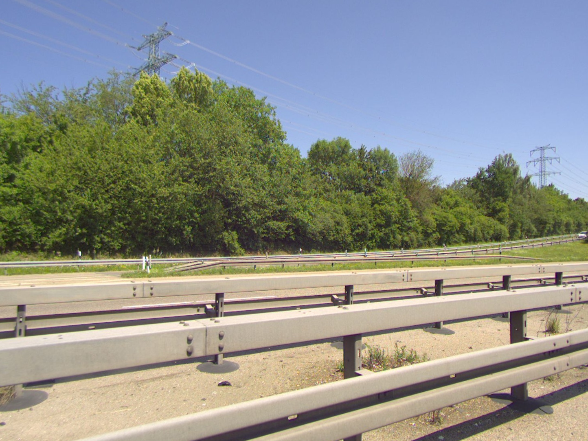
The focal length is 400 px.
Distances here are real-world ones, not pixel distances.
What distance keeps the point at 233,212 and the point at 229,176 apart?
3885 mm

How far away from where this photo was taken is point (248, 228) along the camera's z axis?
40.1 metres

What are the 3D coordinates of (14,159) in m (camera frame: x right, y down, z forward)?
(-21.35, -4.53, 29.32)

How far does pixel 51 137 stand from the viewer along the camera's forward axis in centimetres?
2735

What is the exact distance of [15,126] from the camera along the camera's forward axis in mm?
28395

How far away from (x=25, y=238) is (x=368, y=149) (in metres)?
45.2

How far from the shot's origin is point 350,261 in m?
28.7

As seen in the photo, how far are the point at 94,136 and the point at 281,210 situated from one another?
1971 cm

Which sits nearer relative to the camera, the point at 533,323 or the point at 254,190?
the point at 533,323

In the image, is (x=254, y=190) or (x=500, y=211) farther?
(x=500, y=211)

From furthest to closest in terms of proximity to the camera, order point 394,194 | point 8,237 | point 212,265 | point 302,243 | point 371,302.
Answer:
point 394,194 > point 302,243 > point 8,237 > point 212,265 > point 371,302

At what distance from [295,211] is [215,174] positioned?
11.3 meters

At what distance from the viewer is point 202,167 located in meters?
39.1

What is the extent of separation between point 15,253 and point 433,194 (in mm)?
60620

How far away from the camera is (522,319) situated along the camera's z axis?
25.1 ft

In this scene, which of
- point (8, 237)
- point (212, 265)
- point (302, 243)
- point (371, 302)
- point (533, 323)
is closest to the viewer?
point (371, 302)

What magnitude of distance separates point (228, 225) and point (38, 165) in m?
16.7

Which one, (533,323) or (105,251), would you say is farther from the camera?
(105,251)

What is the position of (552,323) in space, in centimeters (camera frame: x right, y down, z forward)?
(423, 164, 687)

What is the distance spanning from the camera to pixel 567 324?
707 cm

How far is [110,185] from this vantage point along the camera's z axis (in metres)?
31.4

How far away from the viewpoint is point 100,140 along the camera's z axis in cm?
3085

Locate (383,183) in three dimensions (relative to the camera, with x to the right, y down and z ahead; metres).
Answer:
(12.46, -4.92, 57.17)
